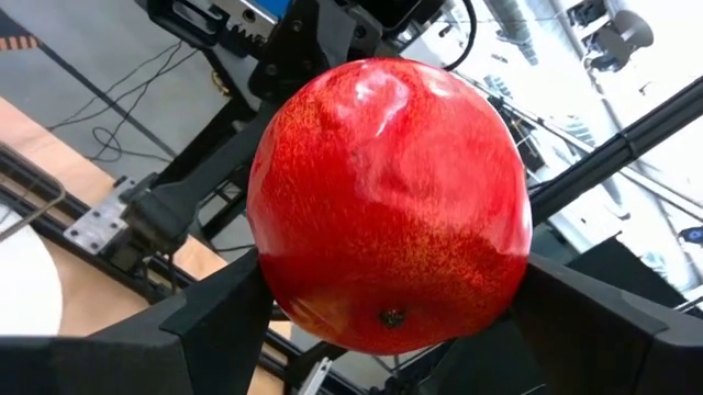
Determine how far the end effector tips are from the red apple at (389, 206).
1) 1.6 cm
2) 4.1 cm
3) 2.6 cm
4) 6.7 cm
2)
